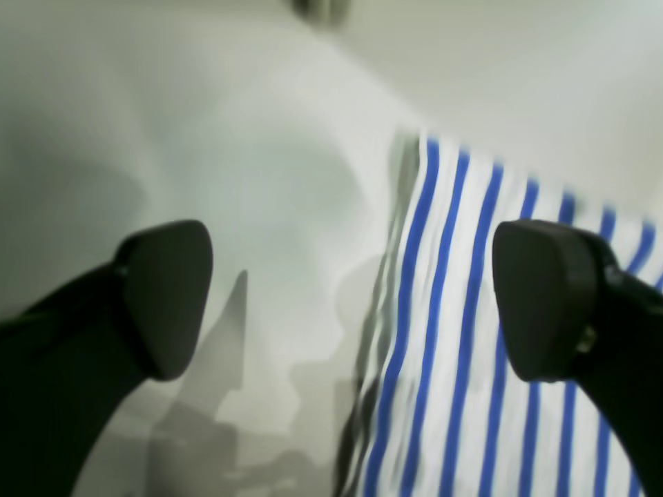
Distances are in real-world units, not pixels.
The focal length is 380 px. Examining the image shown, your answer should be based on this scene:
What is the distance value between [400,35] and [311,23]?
0.149 ft

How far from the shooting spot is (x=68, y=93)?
177 mm

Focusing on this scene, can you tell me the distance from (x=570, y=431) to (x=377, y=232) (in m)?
0.126

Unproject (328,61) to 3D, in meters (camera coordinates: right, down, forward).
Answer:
(-0.001, -0.092, 0.185)

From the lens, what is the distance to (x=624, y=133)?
18.6 cm

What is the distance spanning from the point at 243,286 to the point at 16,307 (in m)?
0.090

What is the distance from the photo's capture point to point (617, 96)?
189mm

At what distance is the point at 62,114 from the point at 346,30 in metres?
0.137

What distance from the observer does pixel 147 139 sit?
0.175 metres

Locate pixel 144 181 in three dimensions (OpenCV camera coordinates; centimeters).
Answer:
(-8.2, -2.9, 17.2)

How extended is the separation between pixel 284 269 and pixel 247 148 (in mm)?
59

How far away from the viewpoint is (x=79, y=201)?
0.554 ft

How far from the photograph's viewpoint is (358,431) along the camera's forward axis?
0.516ft

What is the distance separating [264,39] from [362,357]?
15.8 cm

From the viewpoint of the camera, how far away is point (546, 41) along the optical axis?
192 millimetres

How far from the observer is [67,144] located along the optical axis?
17.3cm

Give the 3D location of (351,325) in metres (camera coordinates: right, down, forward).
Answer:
(0.009, 0.034, 0.165)

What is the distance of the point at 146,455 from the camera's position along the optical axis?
15.3 cm
